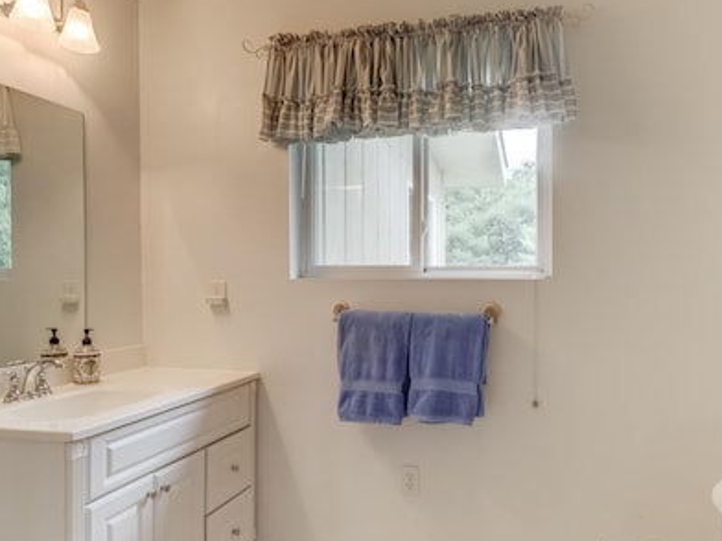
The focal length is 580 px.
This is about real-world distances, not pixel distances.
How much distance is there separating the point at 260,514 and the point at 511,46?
2101 mm

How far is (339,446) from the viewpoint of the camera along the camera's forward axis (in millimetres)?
2343

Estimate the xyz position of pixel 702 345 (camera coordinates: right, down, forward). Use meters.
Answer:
(1.20, 0.26, 1.99)

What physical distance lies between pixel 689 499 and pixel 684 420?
0.91 ft

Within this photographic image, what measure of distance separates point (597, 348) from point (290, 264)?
1.25m

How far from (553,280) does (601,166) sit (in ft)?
1.46

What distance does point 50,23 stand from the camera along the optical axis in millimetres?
2077

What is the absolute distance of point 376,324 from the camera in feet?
7.23

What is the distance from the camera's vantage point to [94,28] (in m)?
2.41

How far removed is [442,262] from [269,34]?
3.93 ft

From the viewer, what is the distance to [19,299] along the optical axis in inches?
81.0

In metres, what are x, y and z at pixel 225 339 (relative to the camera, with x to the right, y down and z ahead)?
(-0.58, 0.30, 2.50)

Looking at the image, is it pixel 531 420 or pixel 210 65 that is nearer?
pixel 531 420

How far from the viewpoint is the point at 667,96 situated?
2032mm

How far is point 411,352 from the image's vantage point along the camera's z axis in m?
2.16

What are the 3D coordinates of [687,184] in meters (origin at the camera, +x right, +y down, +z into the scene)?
(1.14, -0.30, 2.01)

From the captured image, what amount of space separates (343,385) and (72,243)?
46.6 inches

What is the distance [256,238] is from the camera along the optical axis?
97.3 inches

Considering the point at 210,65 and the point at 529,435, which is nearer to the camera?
the point at 529,435

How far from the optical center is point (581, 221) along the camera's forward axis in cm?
211

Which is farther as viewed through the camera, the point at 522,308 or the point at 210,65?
the point at 210,65
